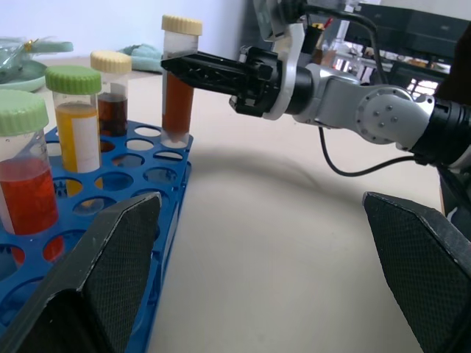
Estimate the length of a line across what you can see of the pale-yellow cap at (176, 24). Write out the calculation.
Real size ≈ 3.3 cm
Edge pixels: (162, 22), (202, 29)
Apparent size = √((202 - 162)² + (29 - 22)²) = 41 px
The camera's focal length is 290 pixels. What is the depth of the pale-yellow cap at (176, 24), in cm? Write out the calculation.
Depth = focal length · real size / apparent size = 290 · 3.3 / 41 = 23.3 cm
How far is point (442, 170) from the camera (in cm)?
31.5
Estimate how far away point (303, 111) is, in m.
0.304
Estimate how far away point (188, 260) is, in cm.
22.7
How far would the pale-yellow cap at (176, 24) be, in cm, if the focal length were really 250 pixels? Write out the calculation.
Depth = focal length · real size / apparent size = 250 · 3.3 / 41 = 20.1 cm
